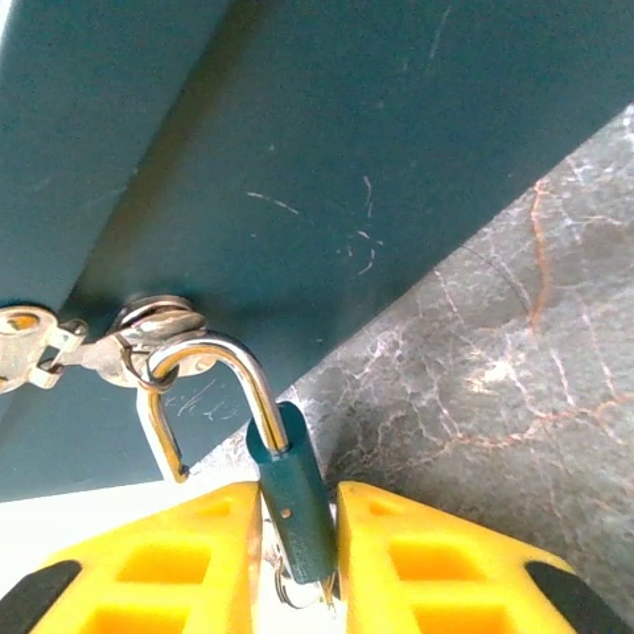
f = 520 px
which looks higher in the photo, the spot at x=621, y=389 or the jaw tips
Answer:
The spot at x=621, y=389.
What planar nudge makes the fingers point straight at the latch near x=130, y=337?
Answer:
Left 2.5 cm; up 3.7 cm.
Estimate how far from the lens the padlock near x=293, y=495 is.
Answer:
8.8 cm.
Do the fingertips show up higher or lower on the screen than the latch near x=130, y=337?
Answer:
Lower.
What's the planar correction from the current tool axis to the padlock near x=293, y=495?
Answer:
Left 0.2 cm; up 0.6 cm.
